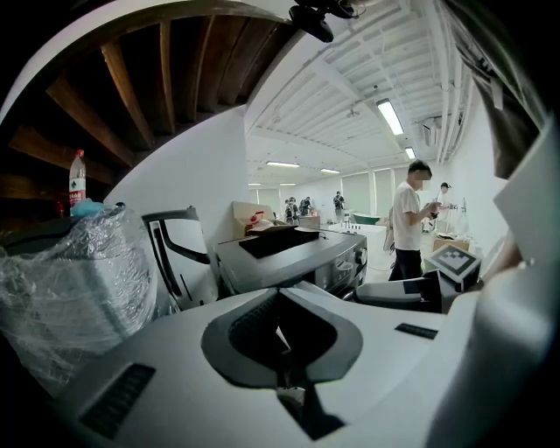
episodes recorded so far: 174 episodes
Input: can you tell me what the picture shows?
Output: a fisheye view of a white-walled room with pale machine-like equipment up close, a bundle in clear plastic wrap on the left, and a person standing on the right looking down at something in their hands.
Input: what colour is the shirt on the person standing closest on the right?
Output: white
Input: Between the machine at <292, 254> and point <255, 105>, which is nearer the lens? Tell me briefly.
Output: The closer one is the machine at <292, 254>.
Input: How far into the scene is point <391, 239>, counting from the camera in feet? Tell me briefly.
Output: 5.5 feet, roughly.
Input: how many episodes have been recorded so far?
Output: 174 episodes have been recorded so far.
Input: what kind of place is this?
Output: a bright indoor workshop or lab
